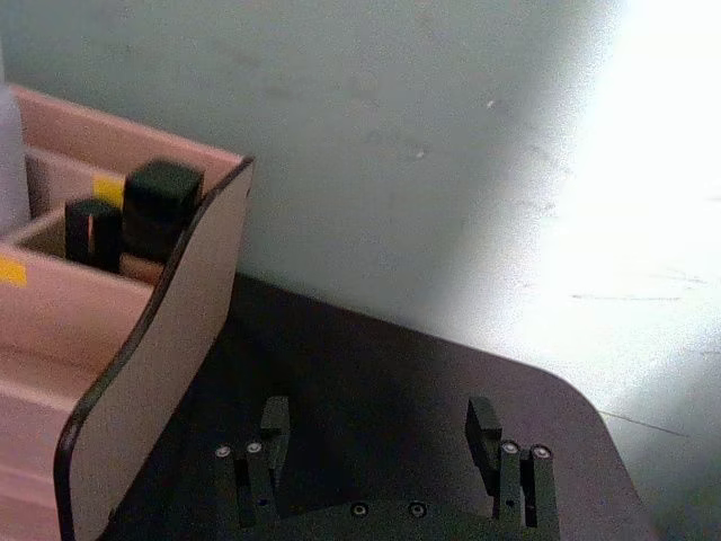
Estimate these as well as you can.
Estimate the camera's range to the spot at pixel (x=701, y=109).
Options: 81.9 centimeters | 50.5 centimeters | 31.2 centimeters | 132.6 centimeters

31.2 centimeters

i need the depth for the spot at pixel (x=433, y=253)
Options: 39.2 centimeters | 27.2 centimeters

39.2 centimeters

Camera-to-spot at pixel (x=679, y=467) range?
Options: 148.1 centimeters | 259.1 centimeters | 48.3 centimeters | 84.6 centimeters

48.3 centimeters

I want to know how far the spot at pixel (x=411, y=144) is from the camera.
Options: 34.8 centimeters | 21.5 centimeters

34.8 centimeters

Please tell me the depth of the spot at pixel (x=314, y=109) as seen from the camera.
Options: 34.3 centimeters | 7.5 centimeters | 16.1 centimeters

34.3 centimeters

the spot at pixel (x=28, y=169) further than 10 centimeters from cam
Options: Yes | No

Yes

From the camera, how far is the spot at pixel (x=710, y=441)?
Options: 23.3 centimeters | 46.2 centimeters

46.2 centimeters

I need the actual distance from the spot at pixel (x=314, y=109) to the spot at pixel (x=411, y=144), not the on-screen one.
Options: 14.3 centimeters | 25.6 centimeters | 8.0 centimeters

8.0 centimeters

